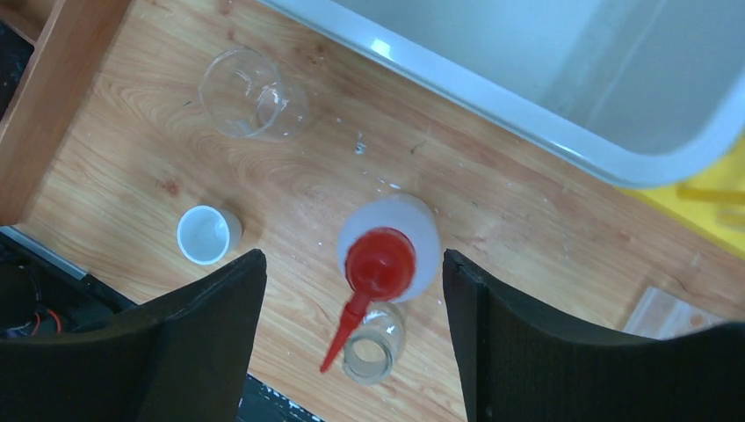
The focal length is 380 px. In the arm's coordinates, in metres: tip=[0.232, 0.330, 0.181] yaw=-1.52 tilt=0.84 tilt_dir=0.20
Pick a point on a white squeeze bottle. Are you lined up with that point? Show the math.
White squeeze bottle: pixel (389, 248)
Where the gripper would land, going straight down: (361, 251)
Error right in the picture: about 0.012 m
Error up in the picture: about 0.001 m
Picture right, in the arm's axes = (cos(yaw), sin(yaw)) = (cos(-1.52), sin(-1.52)) = (0.051, -0.999)
Picture up, in the arm's axes = (-sin(yaw), cos(yaw)) = (0.999, 0.051)
Move = error right * picture right + error up * picture up = 0.012 * (0.051, -0.999) + 0.001 * (0.999, 0.051) = (0.002, -0.012) m
New position = tip + move = (0.232, 0.330) + (0.002, -0.012) = (0.234, 0.318) m
Length of the move = sqrt(0.002^2 + (-0.012)^2) = 0.012 m
Lined up (within 0.02 m)? 0.012 < 0.02, so yes
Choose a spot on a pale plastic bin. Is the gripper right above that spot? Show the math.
Pale plastic bin: pixel (606, 76)
Where the gripper would land, going straight down: (361, 251)
Error right in the picture: about 0.142 m
Error up in the picture: about 0.103 m
Picture right, in the arm's axes = (cos(yaw), sin(yaw)) = (cos(-1.52), sin(-1.52)) = (0.051, -0.999)
Picture up, in the arm's axes = (-sin(yaw), cos(yaw)) = (0.999, 0.051)
Move = error right * picture right + error up * picture up = 0.142 * (0.051, -0.999) + 0.103 * (0.999, 0.051) = (0.110, -0.137) m
New position = tip + move = (0.232, 0.330) + (0.110, -0.137) = (0.342, 0.193) m
Length of the move = sqrt(0.110^2 + (-0.137)^2) = 0.176 m
Lined up (within 0.02 m)? 0.176 >= 0.02, so no
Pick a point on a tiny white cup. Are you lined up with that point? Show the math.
Tiny white cup: pixel (210, 229)
Where the gripper would land, going straight down: (361, 251)
Error right in the picture: about -0.149 m
Error up in the picture: about -0.003 m
Picture right, in the arm's axes = (cos(yaw), sin(yaw)) = (cos(-1.52), sin(-1.52)) = (0.051, -0.999)
Picture up, in the arm's axes = (-sin(yaw), cos(yaw)) = (0.999, 0.051)
Move = error right * picture right + error up * picture up = -0.149 * (0.051, -0.999) + (-0.003) * (0.999, 0.051) = (-0.011, 0.149) m
New position = tip + move = (0.232, 0.330) + (-0.011, 0.149) = (0.221, 0.479) m
Length of the move = sqrt((-0.011)^2 + 0.149^2) = 0.149 m
Lined up (within 0.02 m)? 0.149 >= 0.02, so no
